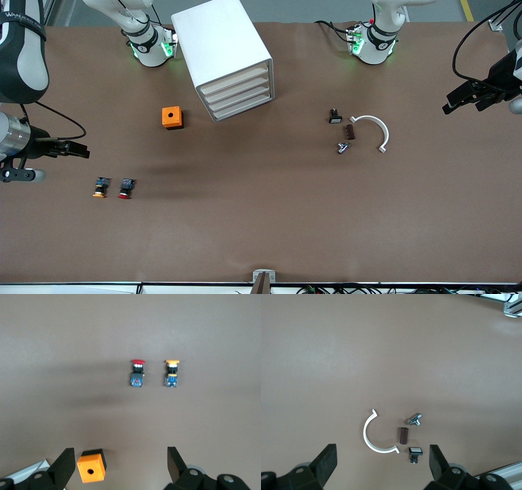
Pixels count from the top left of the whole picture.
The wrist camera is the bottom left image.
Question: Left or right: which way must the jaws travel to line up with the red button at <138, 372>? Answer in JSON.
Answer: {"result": "right"}

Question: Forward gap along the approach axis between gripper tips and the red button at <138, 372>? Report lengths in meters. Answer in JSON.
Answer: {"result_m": 0.308}

